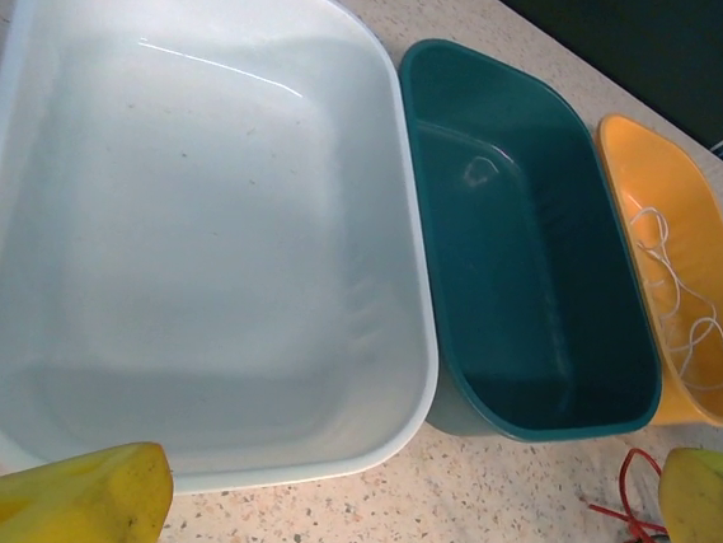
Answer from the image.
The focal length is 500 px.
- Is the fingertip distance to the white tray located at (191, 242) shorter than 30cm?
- yes
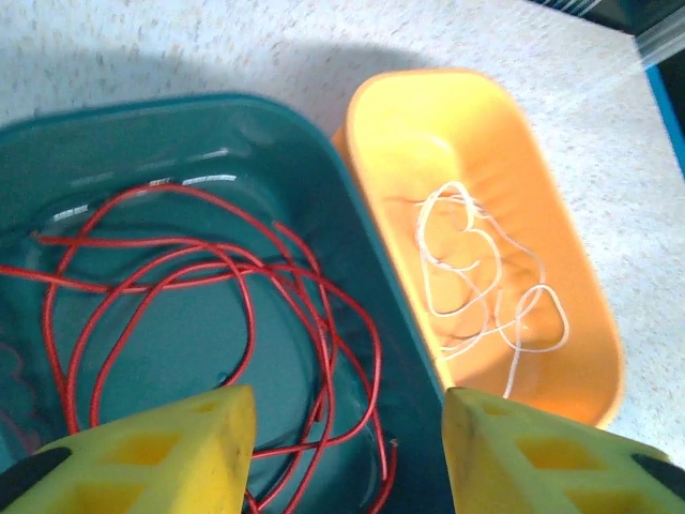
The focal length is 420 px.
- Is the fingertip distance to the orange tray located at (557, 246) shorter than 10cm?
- no
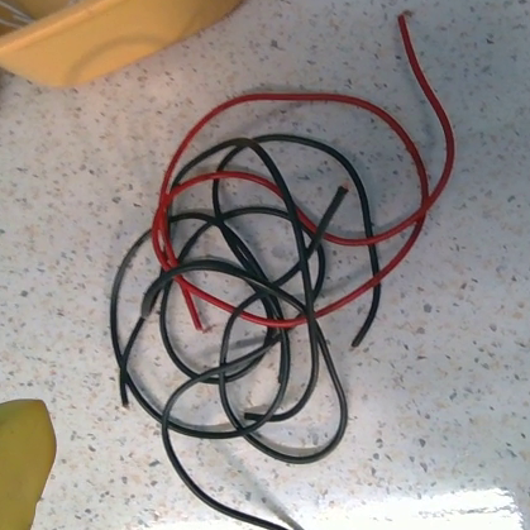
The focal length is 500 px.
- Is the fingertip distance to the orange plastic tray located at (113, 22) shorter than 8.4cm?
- no
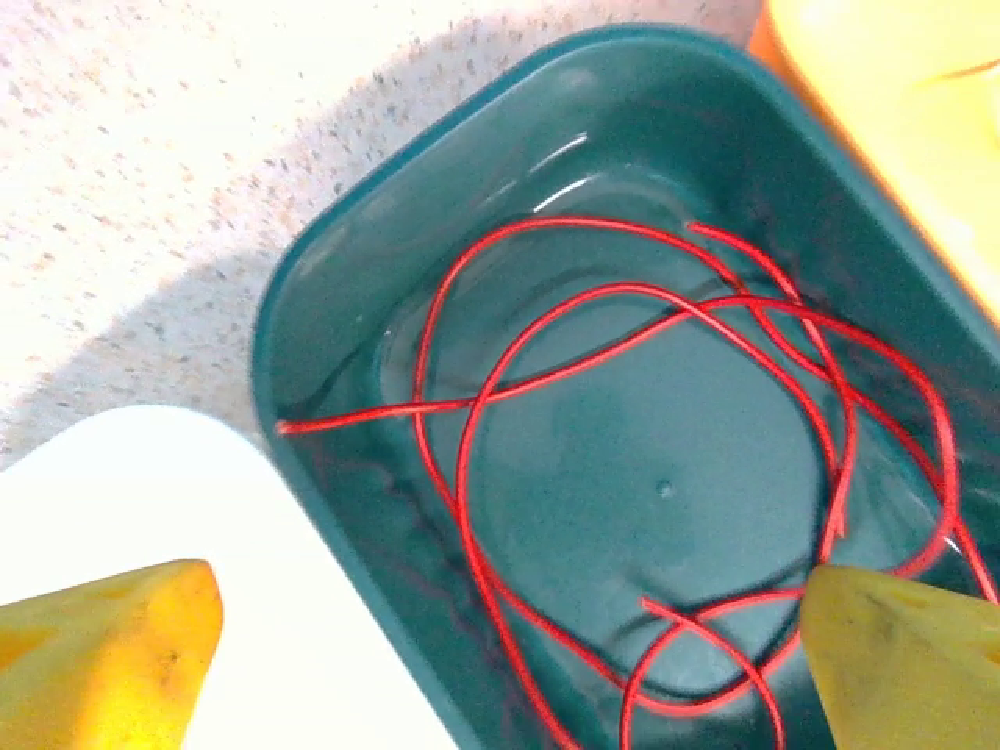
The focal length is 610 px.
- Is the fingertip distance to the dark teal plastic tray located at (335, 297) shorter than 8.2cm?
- no
